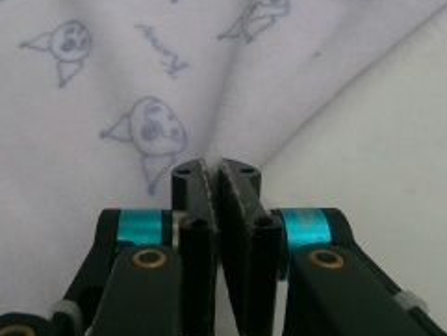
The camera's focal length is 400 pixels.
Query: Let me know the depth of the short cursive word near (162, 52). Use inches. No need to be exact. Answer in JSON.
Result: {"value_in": 6}
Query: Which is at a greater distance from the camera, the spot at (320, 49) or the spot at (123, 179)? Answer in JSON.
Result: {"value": "spot at (320, 49)"}
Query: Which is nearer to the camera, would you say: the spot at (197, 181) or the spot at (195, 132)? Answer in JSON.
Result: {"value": "spot at (197, 181)"}
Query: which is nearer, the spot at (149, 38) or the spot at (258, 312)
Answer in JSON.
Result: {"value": "spot at (258, 312)"}
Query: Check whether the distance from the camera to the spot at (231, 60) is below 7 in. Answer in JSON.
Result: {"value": true}
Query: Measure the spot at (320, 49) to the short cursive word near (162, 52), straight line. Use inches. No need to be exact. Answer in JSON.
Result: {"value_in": 2}
